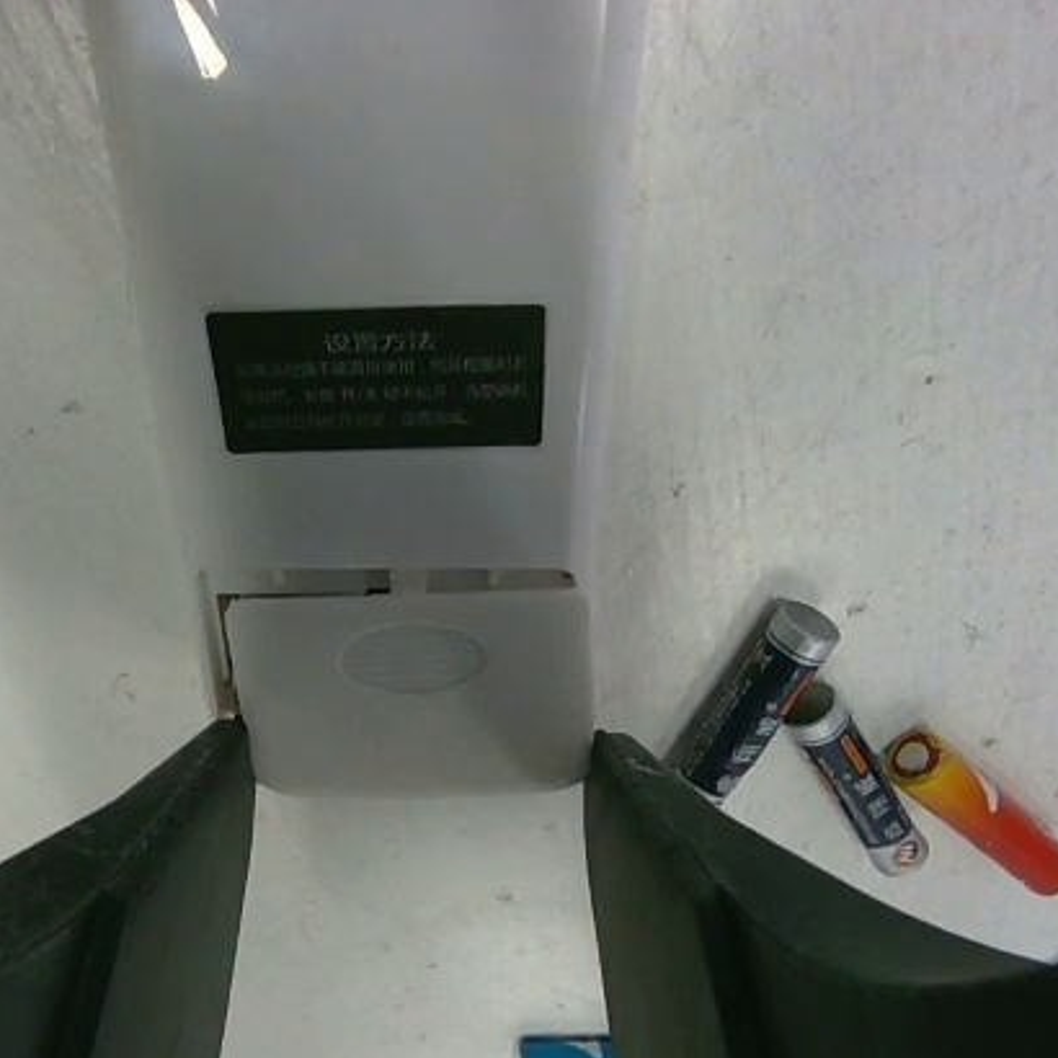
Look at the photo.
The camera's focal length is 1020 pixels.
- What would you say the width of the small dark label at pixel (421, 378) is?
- About 1.5 centimeters, judging by the image.
